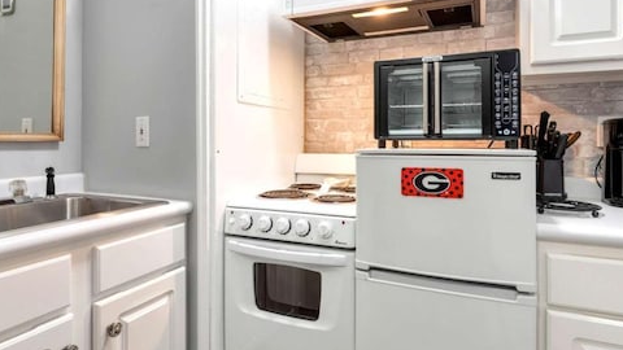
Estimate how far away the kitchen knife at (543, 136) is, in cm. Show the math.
Opposite edges: (544, 110), (540, 157)
Physical span across the line of sight ~ 18.7 cm
Span in pixels = sqrt((544 - 540)**2 + (157 - 110)**2) = 47 px
Focal length ~ 400 px
Distance = focal length * physical span / span in pixels = 400 * 18.7 / 47 = 159.1 cm
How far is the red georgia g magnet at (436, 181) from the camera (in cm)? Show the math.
Opposite edges: (400, 182), (464, 183)
Physical span across the line of sight ~ 20.9 cm
Span in pixels = sqrt((464 - 400)**2 + (183 - 182)**2) = 64 px
Distance = focal length * physical span / span in pixels = 400 * 20.9 / 64 = 130.6 cm
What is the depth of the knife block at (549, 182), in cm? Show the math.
Opposite edges: (550, 158), (550, 201)
Physical span across the line of sight ~ 17.0 cm
Span in pixels = 201 - 158 = 43 px
Distance = focal length * physical span / span in pixels = 400 * 17.0 / 43 = 158.1 cm
